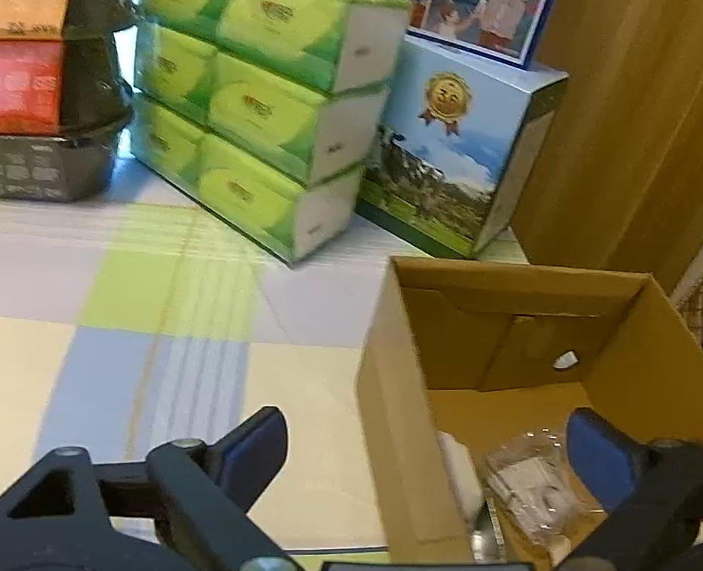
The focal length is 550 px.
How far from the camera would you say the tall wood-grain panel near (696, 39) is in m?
0.564

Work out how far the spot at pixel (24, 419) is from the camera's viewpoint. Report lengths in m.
0.329

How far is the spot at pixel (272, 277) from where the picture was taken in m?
0.491

